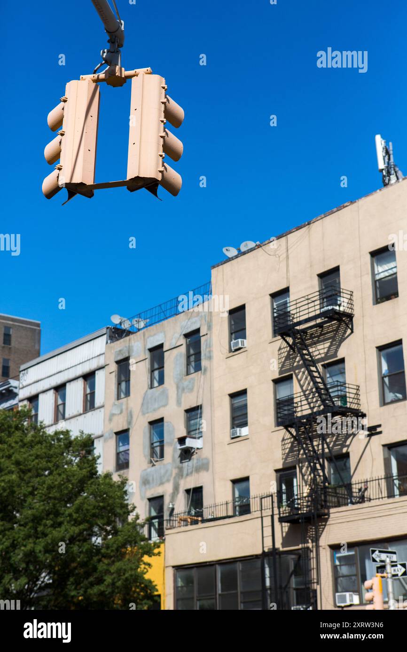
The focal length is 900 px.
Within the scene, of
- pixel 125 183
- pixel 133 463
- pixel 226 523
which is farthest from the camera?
pixel 133 463

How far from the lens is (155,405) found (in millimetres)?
41438

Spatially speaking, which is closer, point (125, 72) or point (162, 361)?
point (125, 72)

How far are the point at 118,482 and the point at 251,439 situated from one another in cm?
561

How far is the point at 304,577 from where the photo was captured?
1232 inches

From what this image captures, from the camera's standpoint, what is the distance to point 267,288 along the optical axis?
3728cm

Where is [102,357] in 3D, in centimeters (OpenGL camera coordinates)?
(-512, -160, -4553)

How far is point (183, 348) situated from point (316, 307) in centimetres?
818

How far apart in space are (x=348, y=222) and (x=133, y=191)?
1144 inches

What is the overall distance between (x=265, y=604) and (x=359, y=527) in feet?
16.2

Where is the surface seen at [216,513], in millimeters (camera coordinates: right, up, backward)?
(545, -7664, -36656)

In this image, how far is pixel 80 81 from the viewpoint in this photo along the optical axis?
6559 mm

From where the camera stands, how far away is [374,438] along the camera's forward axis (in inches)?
1239

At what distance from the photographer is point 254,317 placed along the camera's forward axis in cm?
3753

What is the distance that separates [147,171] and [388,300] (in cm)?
2737

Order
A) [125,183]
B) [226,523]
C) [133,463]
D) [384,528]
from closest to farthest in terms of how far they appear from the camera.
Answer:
[125,183] → [384,528] → [226,523] → [133,463]

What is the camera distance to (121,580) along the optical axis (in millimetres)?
31969

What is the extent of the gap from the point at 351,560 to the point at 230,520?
5.63 metres

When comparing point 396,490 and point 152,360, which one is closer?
point 396,490

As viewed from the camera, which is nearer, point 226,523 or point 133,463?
point 226,523

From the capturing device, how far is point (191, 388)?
130ft

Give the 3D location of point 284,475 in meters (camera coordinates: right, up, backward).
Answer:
(3.09, -5.71, -34.34)

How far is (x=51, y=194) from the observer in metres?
6.78
